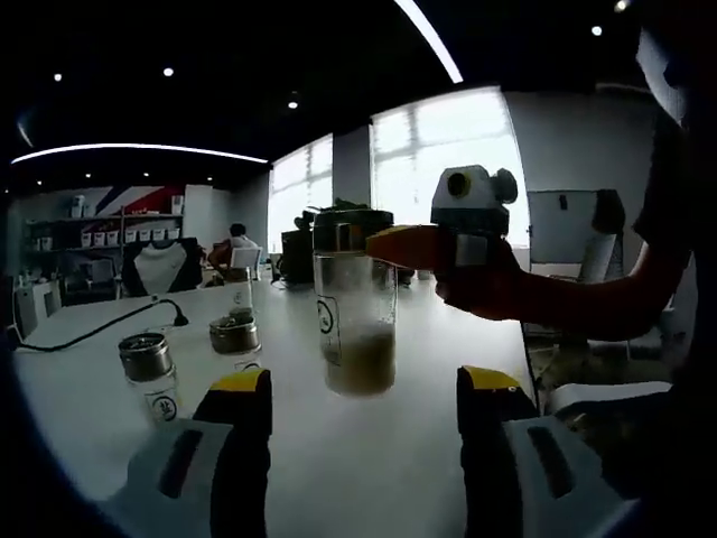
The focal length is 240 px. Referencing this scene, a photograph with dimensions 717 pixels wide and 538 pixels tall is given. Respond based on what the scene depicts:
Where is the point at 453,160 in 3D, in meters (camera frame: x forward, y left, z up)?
(2.162, -0.908, 1.121)

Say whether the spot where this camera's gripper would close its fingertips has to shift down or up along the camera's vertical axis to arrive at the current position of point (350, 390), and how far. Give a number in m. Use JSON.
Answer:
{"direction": "down", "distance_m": 0.029}

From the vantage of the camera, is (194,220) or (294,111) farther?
(194,220)

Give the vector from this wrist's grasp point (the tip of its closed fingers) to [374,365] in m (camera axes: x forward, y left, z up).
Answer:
(0.014, -0.008, -0.010)

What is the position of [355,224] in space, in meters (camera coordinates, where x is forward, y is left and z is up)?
(0.126, 0.006, 0.024)

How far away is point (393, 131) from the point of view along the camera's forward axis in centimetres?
251.9

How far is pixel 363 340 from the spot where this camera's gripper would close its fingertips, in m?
0.01

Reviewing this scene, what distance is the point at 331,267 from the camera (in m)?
0.13

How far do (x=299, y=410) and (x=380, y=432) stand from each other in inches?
3.04

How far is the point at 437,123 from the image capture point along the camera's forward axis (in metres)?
2.19

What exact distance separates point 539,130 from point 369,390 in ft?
8.74

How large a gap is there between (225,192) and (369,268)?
5737 millimetres

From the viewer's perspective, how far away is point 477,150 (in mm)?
1995

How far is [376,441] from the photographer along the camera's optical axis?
14.4cm

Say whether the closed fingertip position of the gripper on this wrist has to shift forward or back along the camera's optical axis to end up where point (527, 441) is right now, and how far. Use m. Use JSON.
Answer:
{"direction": "back", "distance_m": 0.080}

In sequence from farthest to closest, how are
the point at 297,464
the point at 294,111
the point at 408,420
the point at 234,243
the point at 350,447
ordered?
the point at 294,111
the point at 234,243
the point at 408,420
the point at 350,447
the point at 297,464

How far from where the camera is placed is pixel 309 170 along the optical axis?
11.193 feet

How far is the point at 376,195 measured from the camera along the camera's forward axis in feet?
8.95

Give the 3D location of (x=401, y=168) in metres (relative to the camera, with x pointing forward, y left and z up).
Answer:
(2.518, -0.407, 1.143)

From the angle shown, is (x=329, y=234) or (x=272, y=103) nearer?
(x=329, y=234)

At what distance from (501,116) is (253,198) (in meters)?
4.54

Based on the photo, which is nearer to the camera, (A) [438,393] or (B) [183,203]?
(A) [438,393]

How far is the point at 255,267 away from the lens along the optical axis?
2.51m

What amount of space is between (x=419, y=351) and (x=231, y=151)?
407.7 cm

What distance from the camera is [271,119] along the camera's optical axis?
9.032 feet

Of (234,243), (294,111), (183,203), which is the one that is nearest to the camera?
(234,243)

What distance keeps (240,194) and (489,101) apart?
16.793ft
